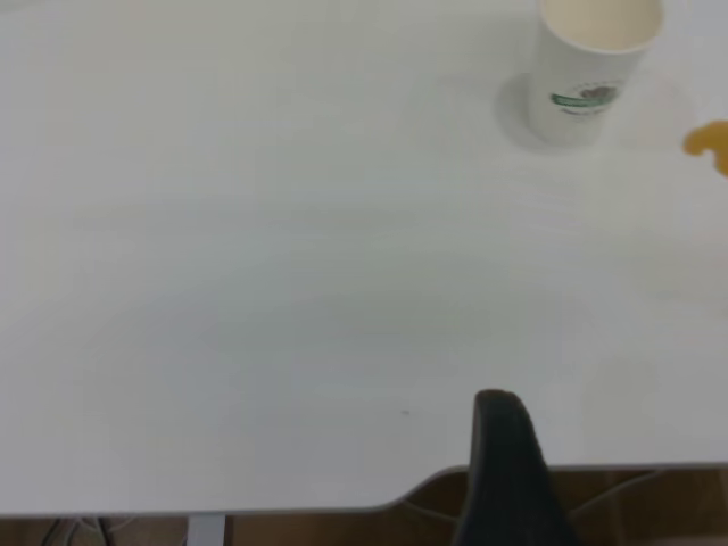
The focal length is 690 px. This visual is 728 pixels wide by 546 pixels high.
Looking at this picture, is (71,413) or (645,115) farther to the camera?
(645,115)

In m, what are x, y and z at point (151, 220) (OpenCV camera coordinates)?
(-0.173, -0.048, 0.551)

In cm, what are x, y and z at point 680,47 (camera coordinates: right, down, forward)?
(27.4, -20.8, 62.5)

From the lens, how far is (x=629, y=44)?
1.666ft

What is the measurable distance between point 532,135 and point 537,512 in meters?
0.534

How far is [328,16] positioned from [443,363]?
0.346 metres

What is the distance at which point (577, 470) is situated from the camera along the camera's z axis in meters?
0.475

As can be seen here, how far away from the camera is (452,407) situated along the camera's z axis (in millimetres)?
486

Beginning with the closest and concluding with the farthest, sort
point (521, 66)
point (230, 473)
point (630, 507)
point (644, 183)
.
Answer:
1. point (230, 473)
2. point (644, 183)
3. point (521, 66)
4. point (630, 507)

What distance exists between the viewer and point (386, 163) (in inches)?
22.60

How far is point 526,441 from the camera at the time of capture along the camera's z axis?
0.104 metres

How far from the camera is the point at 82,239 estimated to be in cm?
54.4

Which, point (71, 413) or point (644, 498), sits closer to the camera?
point (71, 413)

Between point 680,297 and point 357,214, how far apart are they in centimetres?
25.1

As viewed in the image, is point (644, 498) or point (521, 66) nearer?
point (521, 66)

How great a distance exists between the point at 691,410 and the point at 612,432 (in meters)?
0.058

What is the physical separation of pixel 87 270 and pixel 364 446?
0.250m

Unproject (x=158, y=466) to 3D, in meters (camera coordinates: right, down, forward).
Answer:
(-0.142, 0.124, 0.470)

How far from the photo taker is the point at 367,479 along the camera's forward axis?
466 mm

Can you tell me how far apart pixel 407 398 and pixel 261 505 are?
121mm

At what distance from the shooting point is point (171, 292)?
0.524 meters

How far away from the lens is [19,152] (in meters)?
0.579

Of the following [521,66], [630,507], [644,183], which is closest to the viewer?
[644,183]
